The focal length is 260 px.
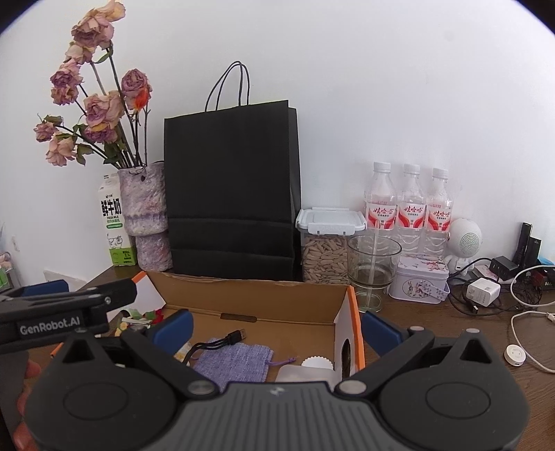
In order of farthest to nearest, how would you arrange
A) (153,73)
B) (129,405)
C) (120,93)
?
1. (153,73)
2. (120,93)
3. (129,405)

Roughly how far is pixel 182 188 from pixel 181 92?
0.810 ft

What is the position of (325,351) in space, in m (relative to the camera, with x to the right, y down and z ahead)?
(0.062, 0.133, 0.319)

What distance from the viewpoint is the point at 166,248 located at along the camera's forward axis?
54.1 cm

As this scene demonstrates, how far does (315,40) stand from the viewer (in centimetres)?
38.7

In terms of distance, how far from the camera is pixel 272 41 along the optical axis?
1.321ft

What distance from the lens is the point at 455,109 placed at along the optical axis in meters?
0.377

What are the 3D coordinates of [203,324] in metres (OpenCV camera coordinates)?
(-0.116, 0.113, 0.375)

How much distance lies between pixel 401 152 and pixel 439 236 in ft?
0.598

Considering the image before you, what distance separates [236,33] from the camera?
1.327ft

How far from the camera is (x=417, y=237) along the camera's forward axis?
17.80 inches

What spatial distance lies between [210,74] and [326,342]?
22.32 inches

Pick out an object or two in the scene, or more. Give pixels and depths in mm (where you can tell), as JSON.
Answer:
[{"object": "tin", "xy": [419, 280], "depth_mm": 393}, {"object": "black paper bag", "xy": [232, 187], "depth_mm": 432}, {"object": "white scalloped disc", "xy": [315, 362], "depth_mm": 261}, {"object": "purple cloth pouch", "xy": [232, 360], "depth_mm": 295}, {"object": "black USB cable", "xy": [222, 341]}, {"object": "glass", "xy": [372, 266]}]

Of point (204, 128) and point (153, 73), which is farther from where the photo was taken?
point (153, 73)

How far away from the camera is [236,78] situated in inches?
17.43

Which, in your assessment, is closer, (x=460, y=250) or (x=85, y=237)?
(x=460, y=250)

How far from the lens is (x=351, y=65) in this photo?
0.397 metres

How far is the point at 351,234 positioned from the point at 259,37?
0.449 meters
